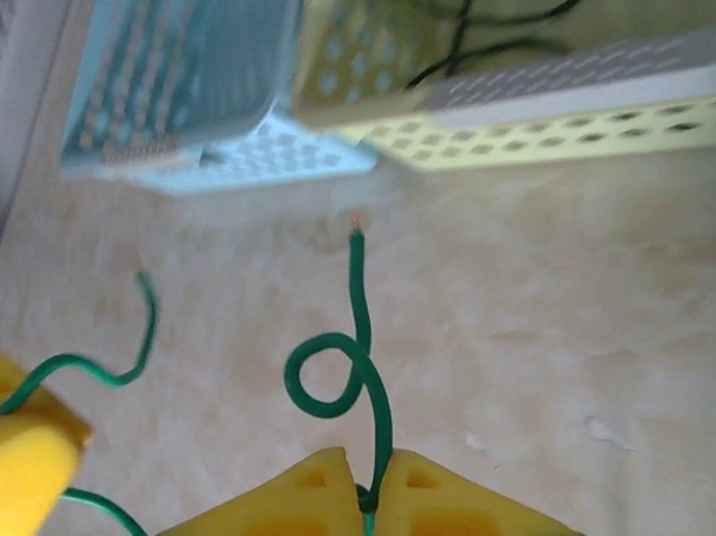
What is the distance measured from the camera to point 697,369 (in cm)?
18.3

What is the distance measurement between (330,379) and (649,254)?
157 mm

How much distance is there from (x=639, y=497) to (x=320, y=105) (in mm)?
184

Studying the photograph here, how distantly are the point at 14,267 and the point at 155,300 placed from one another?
0.990ft

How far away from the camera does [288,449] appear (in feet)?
0.946

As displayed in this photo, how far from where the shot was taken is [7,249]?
611 mm

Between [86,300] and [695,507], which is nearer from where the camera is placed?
[695,507]

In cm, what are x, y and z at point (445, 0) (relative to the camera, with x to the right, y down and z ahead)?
(4.5, -13.6, 28.1)

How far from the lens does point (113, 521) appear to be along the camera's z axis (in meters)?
0.371

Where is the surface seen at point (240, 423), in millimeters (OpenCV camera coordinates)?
(-67, 89, 316)

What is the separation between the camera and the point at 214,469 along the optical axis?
1.053 feet

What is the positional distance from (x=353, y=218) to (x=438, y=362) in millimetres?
94

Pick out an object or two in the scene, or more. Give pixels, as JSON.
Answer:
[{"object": "dark green cable", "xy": [357, 296]}]

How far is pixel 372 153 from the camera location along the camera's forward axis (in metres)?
0.283

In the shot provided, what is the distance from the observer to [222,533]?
0.215 feet

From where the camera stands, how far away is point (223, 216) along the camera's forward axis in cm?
36.8

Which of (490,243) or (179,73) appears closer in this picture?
(490,243)

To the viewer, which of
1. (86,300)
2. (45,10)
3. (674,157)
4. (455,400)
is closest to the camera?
(674,157)
